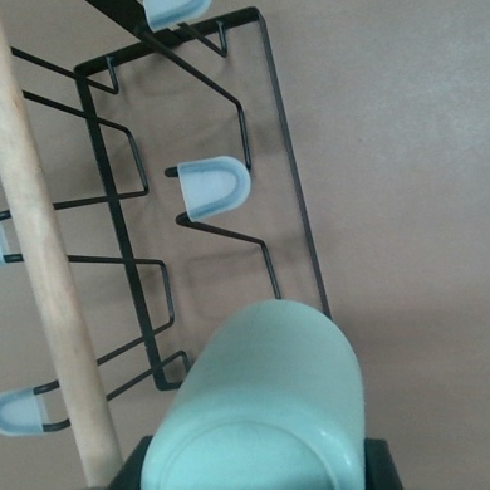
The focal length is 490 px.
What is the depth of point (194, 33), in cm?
29.2
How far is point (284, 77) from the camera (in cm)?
30.8
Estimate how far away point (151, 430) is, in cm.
36.3
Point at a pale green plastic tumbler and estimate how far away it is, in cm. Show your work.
Position in the image: (253, 484)
Edges: (152, 442), (362, 442)
Size in pixels = 362 − 152 = 210 px
Real size ≈ 5.2 cm
Depth = focal length × real size ÷ size in pixels = 490 × 5.2 ÷ 210 = 12.1 cm
